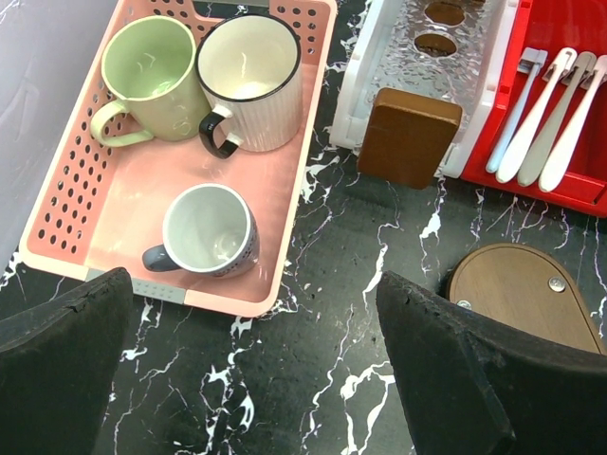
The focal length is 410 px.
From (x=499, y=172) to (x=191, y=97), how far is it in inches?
10.46

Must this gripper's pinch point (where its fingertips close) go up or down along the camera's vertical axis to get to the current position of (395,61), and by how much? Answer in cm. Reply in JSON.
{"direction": "up", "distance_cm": 15.1}

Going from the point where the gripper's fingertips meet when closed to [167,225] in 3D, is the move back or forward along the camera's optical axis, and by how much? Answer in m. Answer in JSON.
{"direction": "forward", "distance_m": 0.154}

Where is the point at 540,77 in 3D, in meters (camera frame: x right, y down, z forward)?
(0.227, -0.145, 0.420)

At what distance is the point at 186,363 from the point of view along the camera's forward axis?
0.352m

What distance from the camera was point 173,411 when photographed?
33.9 cm

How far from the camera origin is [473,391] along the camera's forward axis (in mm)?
87

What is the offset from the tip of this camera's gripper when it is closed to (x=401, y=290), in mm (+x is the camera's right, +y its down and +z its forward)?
(48, 0, -19)

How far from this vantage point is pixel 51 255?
0.330 meters

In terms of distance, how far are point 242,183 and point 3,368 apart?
0.340 meters

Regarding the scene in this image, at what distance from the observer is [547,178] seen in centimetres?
34.4

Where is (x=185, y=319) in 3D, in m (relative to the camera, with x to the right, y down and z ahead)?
(-0.108, 0.084, 0.364)

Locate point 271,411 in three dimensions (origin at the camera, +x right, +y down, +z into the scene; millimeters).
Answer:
(-27, 154, 340)

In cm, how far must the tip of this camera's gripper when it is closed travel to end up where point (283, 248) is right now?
14.9

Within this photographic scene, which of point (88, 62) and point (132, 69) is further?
point (88, 62)

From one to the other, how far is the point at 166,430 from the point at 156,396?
2.9 cm

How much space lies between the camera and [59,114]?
406mm

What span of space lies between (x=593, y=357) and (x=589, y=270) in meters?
0.355

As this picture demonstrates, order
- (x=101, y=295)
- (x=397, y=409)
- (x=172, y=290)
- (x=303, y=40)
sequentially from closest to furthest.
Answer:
(x=101, y=295), (x=172, y=290), (x=397, y=409), (x=303, y=40)

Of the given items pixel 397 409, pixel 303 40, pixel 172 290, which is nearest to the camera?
pixel 172 290

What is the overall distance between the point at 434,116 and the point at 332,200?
0.447 feet

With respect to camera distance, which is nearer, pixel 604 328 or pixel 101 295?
pixel 101 295

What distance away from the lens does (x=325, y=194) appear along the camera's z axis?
0.401m

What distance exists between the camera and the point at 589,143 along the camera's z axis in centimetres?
40.3

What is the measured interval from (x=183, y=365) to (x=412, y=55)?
1.059ft

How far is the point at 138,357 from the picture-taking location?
0.353 metres

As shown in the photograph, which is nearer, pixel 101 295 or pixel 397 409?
pixel 101 295
